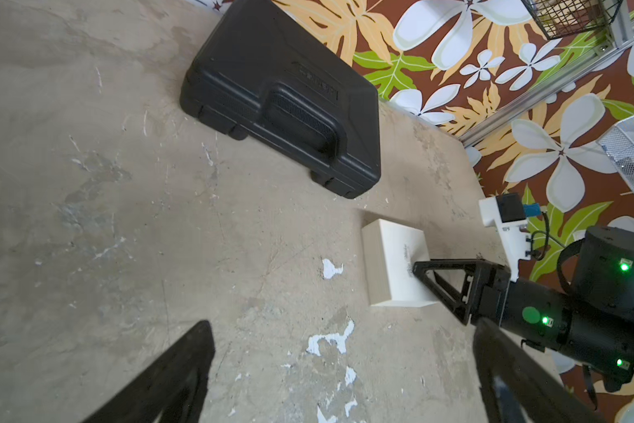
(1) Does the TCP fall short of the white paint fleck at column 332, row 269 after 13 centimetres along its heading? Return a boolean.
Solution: True
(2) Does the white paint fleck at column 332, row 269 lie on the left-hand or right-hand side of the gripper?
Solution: left
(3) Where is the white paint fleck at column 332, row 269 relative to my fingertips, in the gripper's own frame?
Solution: 1.8 centimetres to the left, 13.8 centimetres down and 17.5 centimetres forward
